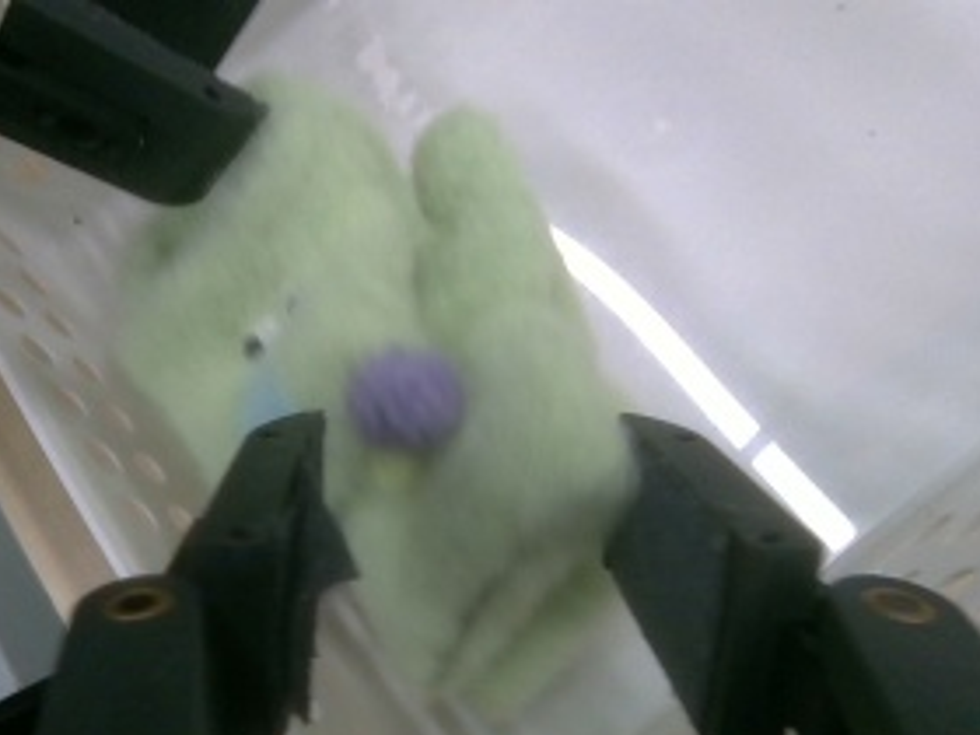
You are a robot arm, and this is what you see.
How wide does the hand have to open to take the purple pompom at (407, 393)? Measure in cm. Looks like 1.5 centimetres.
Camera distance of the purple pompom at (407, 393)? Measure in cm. The purple pompom at (407, 393) sits about 9.4 centimetres away.
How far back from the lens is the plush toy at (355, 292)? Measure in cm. I'd estimate 10.2 centimetres.
